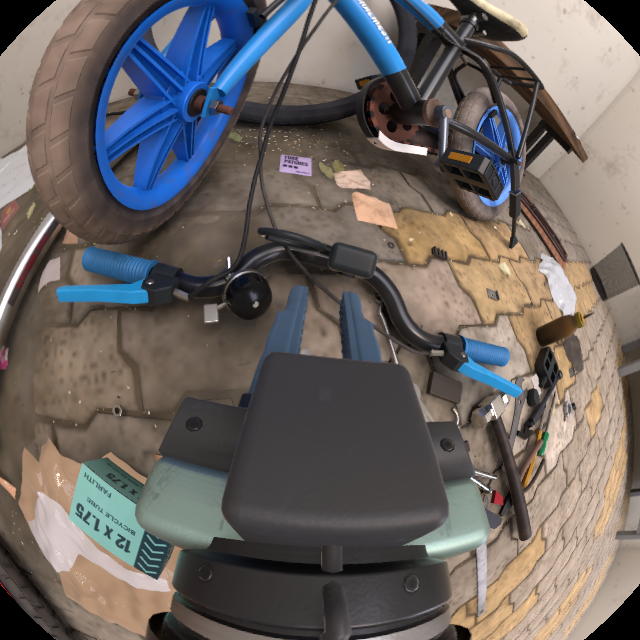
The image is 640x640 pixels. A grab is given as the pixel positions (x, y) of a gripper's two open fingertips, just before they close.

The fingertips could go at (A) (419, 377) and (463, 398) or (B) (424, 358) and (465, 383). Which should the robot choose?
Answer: A

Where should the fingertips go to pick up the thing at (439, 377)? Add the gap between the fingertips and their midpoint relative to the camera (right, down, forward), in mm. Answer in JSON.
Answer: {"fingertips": [[439, 408], [445, 369]], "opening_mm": 50, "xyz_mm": [147, 82, 267]}

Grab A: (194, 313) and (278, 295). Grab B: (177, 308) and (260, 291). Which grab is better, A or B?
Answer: A

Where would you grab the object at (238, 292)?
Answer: [[196, 298], [280, 306]]

